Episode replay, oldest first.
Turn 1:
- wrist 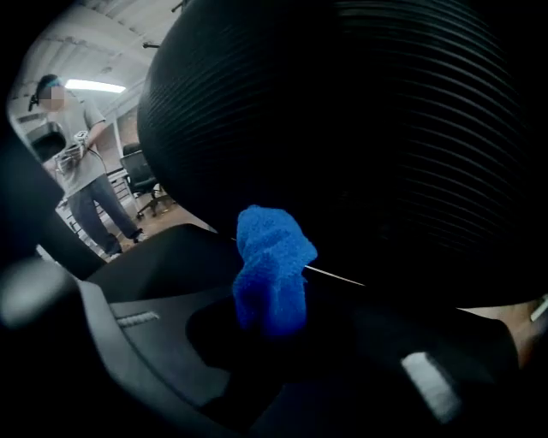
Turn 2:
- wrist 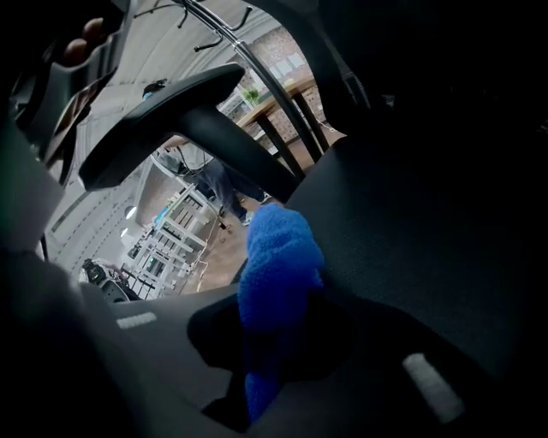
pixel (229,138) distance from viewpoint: 152 millimetres.
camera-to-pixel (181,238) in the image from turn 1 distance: 167 millimetres.
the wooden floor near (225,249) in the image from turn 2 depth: 1403 millimetres.
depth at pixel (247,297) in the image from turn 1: 67 millimetres.
